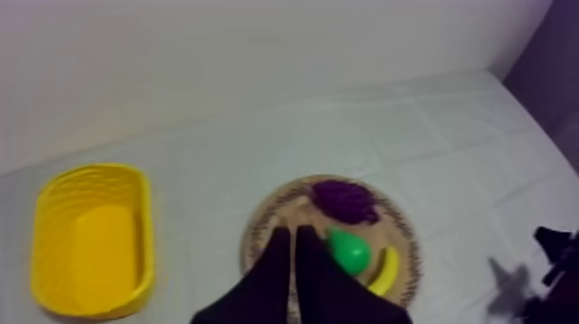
How much depth separates pixel (162, 208) from pixel (557, 66)? Answer in cm. 45.5 centimeters.
how far away is pixel (162, 208) from pixel (494, 246)
Answer in cm. 71.2 centimeters.
Pixel (494, 246) or pixel (15, 165): which one is nearer the camera? Pixel (15, 165).
Please tell me the depth of pixel (57, 133) as seen from the camera. Answer in cm. 54.0 centimeters.
How much is the distance from pixel (15, 165) to pixel (451, 15)? Answer in cm. 114.5 centimeters.
